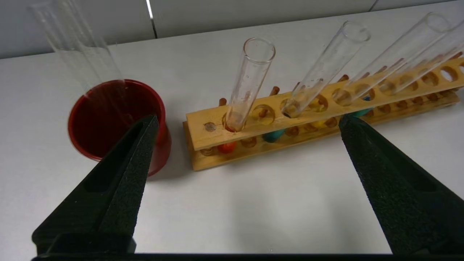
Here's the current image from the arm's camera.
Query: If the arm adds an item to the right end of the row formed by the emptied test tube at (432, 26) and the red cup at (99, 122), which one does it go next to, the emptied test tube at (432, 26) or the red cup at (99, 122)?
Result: the emptied test tube
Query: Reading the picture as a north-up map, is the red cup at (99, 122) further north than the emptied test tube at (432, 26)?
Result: no
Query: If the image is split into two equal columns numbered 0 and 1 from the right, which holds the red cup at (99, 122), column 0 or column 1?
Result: column 1
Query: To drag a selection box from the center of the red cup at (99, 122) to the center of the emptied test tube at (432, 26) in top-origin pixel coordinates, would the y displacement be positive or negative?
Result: negative
